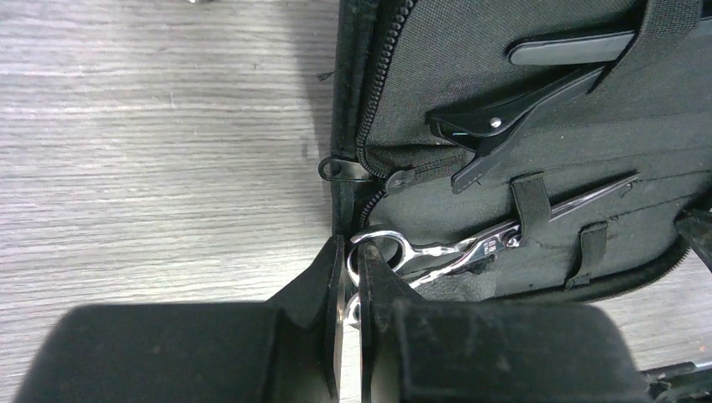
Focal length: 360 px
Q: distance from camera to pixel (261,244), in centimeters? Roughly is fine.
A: 15 centimeters
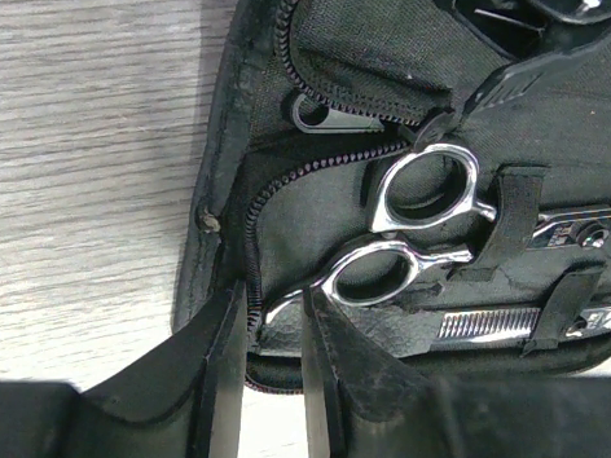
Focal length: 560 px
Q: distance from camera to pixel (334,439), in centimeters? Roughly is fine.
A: 6 centimeters
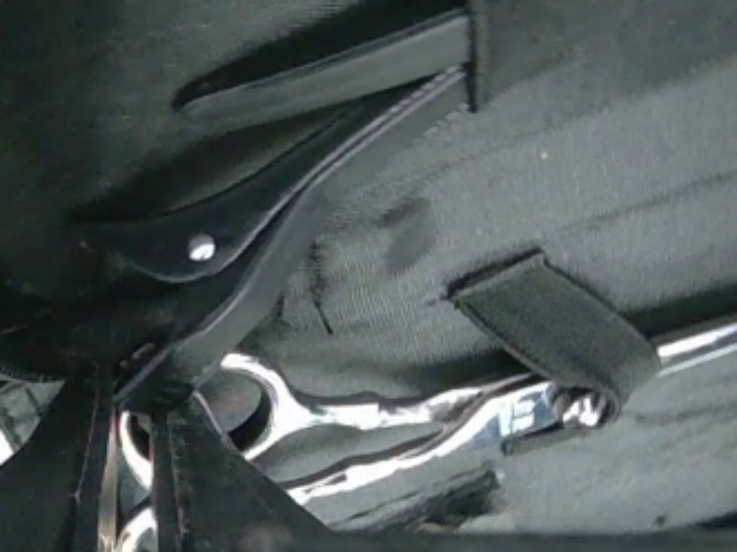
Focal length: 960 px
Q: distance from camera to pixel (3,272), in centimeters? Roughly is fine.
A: 13 centimeters
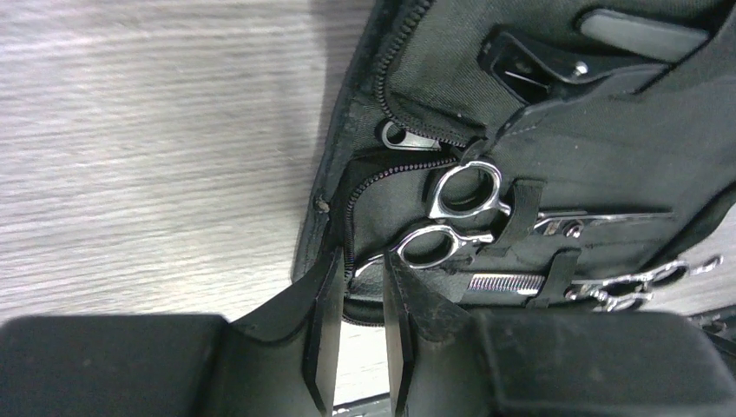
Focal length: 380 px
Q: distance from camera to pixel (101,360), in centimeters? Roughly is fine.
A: 3 centimeters
